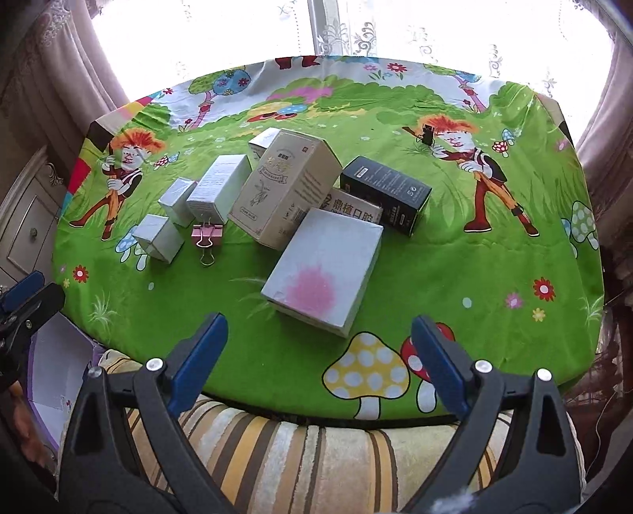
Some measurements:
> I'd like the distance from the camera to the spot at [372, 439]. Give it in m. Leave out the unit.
0.122
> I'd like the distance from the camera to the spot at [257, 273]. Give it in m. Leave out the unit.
0.221
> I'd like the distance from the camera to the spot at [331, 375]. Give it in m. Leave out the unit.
0.166
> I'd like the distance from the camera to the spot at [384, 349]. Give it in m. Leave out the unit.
0.172
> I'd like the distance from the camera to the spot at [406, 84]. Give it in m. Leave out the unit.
0.403
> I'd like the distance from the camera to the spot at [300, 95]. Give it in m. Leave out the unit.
0.431
